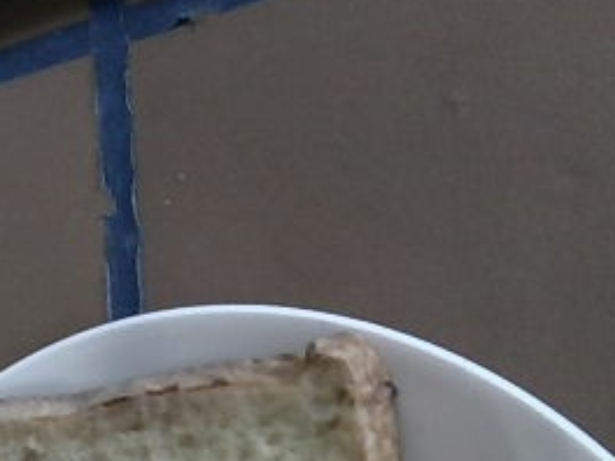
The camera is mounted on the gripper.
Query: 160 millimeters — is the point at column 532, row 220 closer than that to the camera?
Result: Nope
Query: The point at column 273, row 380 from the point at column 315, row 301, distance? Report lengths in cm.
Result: Best guess: 5.6 centimeters.
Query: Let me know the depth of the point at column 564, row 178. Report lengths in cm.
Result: Roughly 22.1 centimeters from the viewpoint.
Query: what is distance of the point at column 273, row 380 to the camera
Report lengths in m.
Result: I'd say 0.177 meters.
